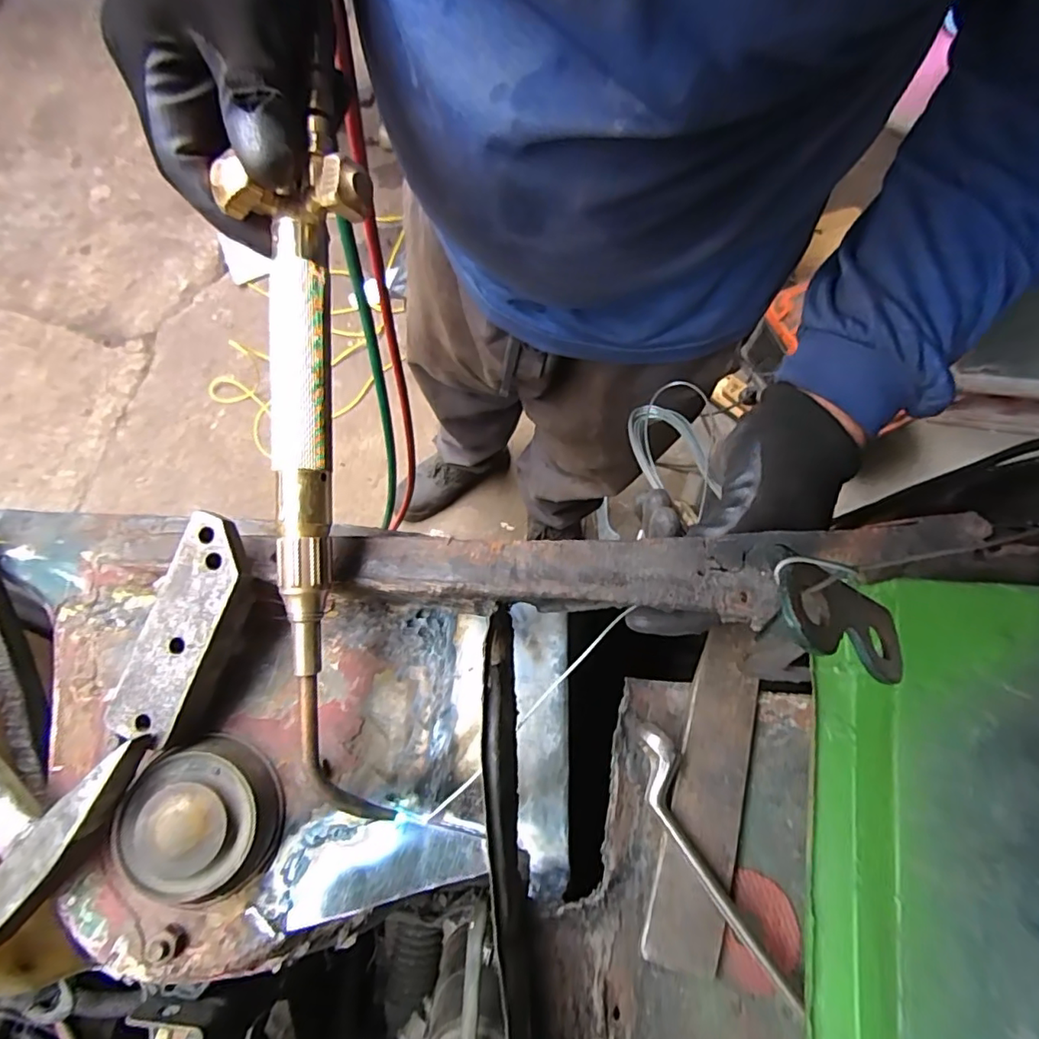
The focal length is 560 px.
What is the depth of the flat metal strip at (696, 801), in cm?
33.2
